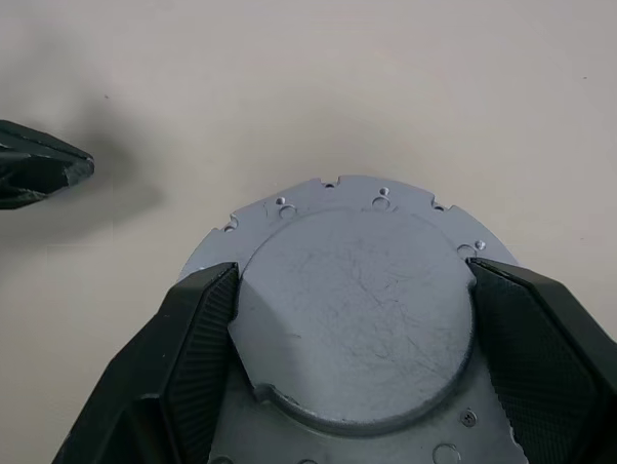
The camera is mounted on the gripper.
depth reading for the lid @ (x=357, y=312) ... 4 in
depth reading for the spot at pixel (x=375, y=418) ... 3 in
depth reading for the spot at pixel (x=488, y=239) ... 4 in
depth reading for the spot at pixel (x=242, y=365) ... 3 in
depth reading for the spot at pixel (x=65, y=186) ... 6 in
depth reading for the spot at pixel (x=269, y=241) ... 4 in
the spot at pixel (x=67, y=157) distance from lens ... 6 in
